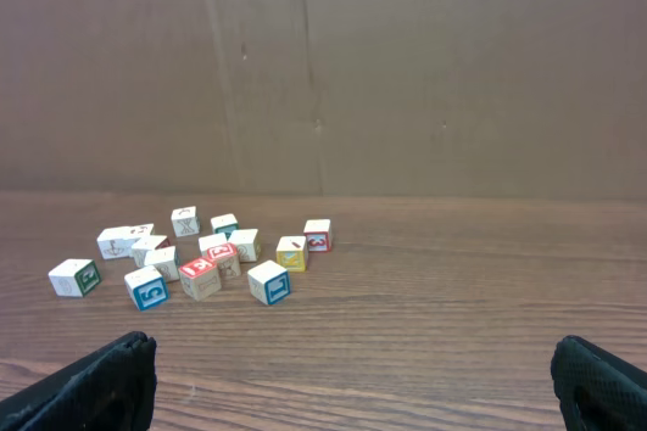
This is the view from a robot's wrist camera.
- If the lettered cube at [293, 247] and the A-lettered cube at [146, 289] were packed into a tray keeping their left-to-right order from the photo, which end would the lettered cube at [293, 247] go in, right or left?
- Right
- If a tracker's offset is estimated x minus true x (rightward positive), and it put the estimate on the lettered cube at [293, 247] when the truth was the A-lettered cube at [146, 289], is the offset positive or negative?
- Positive
